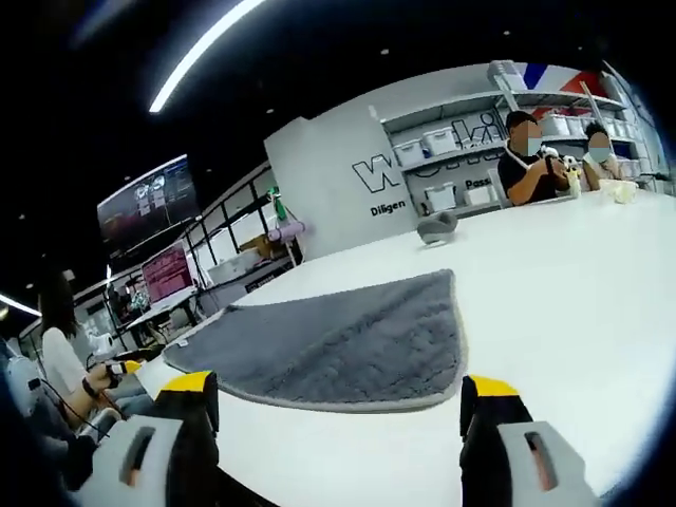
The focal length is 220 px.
Which is nearer to the camera, would you say: point 256,168 or point 306,221?
When point 256,168 and point 306,221 are compared by distance to the camera, the closer is point 306,221.
Can you tell how far point 375,392 is from the camera, in metres?
Point 375,392 is at a depth of 0.18 m.
Is point 480,107 less than 3 m away from where the picture was taken? Yes or no?
yes
Distance to point 345,165 exceeds distance to point 356,317 by how much, in metres?
The depth offset of point 345,165 relative to point 356,317 is 2.34 m.
Give me the direct distance from point 356,317 to point 345,165. (in metres)
The distance from point 356,317 to point 345,165 is 2.77 m.
How far off is point 416,112 from whoever took this picture, in metres?
The distance from the camera to point 416,112 is 1.72 m.
I need the actual distance from point 306,221 to point 256,168, not the on-screen one. (in metres)
Point 256,168 lies at a distance from point 306,221 of about 1.79 m.
